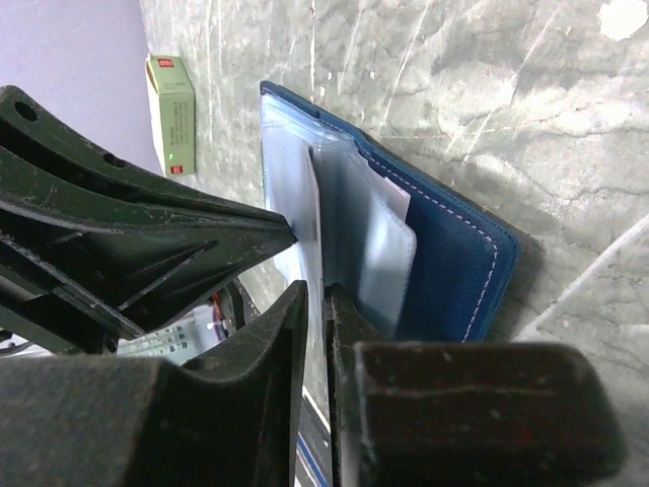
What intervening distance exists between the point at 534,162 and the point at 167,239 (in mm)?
136

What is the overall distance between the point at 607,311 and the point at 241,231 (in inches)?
5.31

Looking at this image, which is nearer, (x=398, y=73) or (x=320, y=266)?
(x=398, y=73)

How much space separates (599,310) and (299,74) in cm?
14.9

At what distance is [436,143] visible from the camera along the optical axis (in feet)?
0.375

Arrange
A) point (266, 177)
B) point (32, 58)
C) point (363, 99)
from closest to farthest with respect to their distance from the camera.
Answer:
point (363, 99) → point (266, 177) → point (32, 58)

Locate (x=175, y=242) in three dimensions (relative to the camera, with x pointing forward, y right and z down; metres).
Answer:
(0.166, -0.065, 0.001)

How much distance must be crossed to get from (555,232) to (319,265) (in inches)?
3.77

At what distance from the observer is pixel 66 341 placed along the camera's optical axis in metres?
0.154

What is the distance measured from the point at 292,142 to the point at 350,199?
4.3 centimetres

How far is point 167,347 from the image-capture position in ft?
2.590

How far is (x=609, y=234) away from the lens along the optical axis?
0.257 ft

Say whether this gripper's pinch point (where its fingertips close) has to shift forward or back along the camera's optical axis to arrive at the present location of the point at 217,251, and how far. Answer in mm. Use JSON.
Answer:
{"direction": "forward", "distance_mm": 28}

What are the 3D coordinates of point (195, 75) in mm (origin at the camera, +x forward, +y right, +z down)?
(348, -120, -145)

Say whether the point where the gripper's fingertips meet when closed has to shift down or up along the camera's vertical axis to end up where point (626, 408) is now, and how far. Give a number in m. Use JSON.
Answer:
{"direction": "down", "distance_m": 0.018}

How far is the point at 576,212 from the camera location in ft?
0.273

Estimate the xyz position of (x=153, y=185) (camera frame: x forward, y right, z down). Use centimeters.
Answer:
(16.4, -7.4, -2.3)

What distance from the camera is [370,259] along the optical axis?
13.6 centimetres

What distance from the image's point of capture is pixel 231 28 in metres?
0.242

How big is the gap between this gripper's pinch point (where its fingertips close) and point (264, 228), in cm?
4.7

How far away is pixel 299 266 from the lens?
19.9 cm

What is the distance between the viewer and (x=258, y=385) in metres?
0.061

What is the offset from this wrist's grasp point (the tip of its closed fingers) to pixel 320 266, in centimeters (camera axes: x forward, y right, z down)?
(1.5, -0.1, -0.6)

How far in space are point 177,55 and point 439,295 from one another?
386 millimetres

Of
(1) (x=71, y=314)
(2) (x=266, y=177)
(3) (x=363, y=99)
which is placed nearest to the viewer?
(3) (x=363, y=99)

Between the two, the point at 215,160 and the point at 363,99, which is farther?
the point at 215,160

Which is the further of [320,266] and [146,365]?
[320,266]
